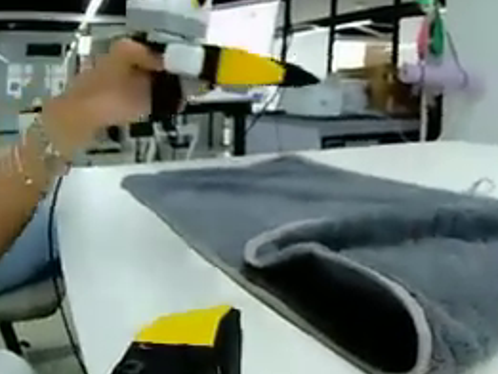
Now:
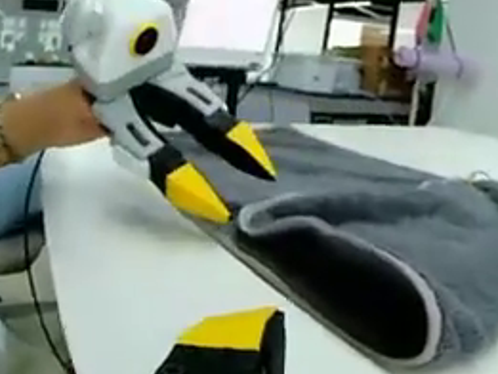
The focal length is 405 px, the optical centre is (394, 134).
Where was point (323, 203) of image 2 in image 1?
[327, 228]
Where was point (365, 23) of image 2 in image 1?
[368, 42]
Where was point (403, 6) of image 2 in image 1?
[403, 22]
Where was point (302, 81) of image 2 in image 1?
[309, 106]
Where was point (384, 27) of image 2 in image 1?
[387, 44]
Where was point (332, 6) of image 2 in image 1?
[333, 28]
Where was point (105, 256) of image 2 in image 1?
[121, 296]
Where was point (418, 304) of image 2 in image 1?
[410, 321]
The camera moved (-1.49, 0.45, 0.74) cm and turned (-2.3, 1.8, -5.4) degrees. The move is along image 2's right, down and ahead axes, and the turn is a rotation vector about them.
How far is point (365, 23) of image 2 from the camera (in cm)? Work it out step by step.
Match in image 1: (368, 42)
Lens distortion: small
Corrected for the turn = (368, 42) rotated by (2.3, -1.8, 5.4) degrees = (365, 22)
Parallax in y = 22 − 23 = -1 px, too small to triangulate
Depth by eye ≈ 466.0 cm
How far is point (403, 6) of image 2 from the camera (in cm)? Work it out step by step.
Match in image 1: (403, 22)
Lens distortion: small
Corrected for the turn = (403, 22) rotated by (2.3, -1.8, 5.4) degrees = (402, 5)
Parallax in x = 402 − 403 = -1 px, too small to triangulate
Depth by eye ≈ 425.5 cm
